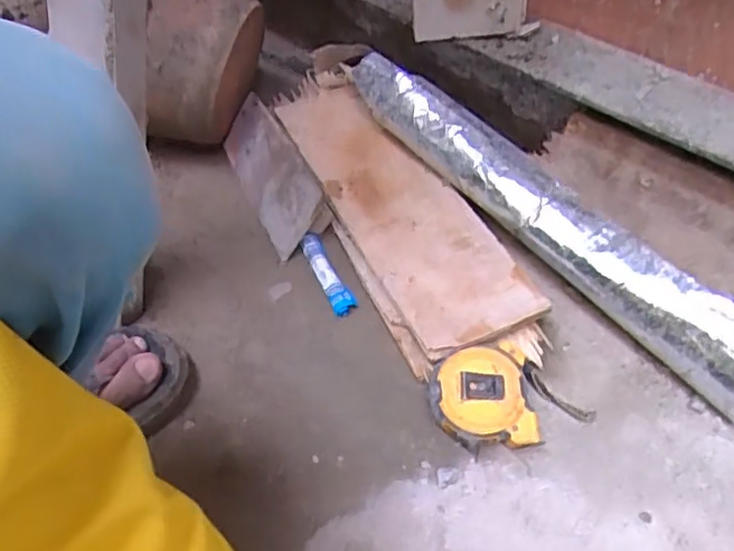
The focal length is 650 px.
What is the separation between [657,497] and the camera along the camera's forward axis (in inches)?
20.28

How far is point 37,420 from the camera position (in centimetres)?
19.0

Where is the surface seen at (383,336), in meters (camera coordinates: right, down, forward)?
(0.014, 0.056, 0.603)

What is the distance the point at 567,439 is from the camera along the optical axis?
1.780 feet

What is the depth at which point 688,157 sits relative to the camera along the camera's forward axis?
0.573 metres

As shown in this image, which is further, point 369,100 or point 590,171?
point 369,100

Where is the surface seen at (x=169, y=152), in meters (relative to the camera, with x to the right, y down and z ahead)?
(-0.225, -0.140, 0.733)

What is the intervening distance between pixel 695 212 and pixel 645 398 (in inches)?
6.55

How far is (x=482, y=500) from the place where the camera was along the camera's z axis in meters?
0.510

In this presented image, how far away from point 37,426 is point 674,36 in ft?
1.997

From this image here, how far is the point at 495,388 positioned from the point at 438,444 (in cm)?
6.7

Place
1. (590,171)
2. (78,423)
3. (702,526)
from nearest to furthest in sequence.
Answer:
(78,423)
(702,526)
(590,171)

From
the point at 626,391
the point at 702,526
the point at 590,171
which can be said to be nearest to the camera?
the point at 702,526

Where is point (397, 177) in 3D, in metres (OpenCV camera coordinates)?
(0.031, -0.102, 0.683)

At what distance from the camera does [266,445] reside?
0.538 meters

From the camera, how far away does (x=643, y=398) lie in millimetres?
567

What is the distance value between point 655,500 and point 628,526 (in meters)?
0.032

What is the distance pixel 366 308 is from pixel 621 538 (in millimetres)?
278

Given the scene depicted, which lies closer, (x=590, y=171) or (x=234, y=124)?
(x=590, y=171)

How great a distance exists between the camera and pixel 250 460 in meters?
0.527

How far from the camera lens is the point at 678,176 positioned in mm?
582

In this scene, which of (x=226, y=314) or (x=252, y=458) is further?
(x=226, y=314)

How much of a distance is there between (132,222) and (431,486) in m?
0.365
